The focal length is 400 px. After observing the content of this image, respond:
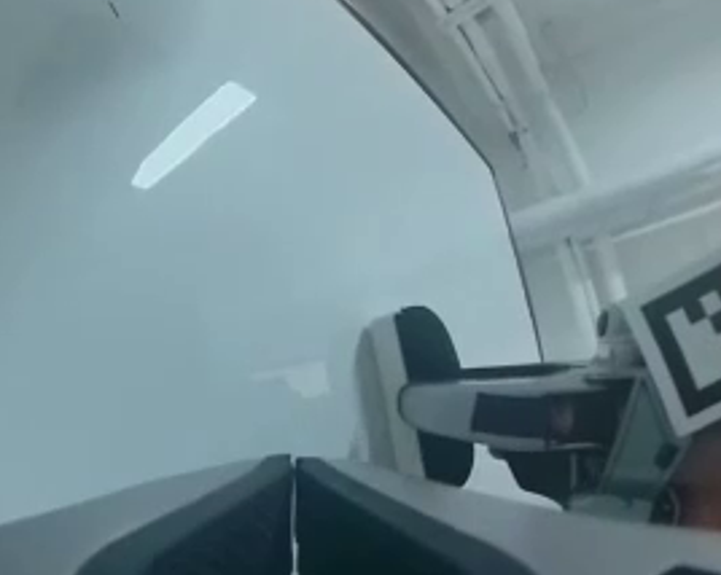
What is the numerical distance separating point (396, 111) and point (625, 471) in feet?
1.39

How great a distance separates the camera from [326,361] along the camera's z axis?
0.23 metres

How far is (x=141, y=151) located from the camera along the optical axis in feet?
0.52

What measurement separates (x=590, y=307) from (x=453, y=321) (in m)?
1.99

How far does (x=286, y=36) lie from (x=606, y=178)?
6.520 ft

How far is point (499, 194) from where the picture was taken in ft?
2.82

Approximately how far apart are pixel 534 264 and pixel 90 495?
2654 millimetres

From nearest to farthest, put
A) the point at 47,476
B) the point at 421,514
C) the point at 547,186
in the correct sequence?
1. the point at 421,514
2. the point at 47,476
3. the point at 547,186

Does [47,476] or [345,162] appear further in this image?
[345,162]

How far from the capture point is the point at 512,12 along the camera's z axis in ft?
5.34

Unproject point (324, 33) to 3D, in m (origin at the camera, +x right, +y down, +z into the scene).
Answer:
(-0.030, -0.257, 0.365)

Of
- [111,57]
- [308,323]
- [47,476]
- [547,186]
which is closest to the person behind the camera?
[47,476]

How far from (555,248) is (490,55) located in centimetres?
115.8

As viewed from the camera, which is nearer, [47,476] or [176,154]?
[47,476]

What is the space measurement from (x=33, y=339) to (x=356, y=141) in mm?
298

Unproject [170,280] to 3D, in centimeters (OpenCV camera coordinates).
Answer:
(-7.9, -0.2, 15.8)

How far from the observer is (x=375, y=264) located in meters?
0.31

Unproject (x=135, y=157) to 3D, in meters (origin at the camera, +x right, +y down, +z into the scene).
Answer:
(-0.098, -0.058, 0.156)

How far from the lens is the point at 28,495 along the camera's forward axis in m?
0.09

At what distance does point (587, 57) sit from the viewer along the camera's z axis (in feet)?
7.54

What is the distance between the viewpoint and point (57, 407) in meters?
0.11

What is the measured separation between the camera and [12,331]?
0.331 feet

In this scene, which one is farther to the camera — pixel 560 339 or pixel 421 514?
pixel 560 339
